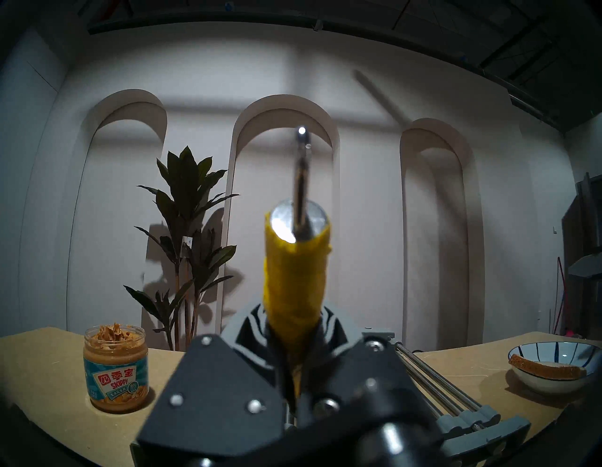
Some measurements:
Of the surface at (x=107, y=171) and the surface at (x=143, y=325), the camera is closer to the surface at (x=143, y=325).
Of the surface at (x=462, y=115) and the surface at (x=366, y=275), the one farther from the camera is the surface at (x=462, y=115).
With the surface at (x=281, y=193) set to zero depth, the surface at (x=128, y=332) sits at -152 cm.
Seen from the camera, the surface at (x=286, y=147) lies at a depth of 183 cm.
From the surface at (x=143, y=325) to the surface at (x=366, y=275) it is 153 cm.
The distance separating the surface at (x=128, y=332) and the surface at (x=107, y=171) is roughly 200 cm.
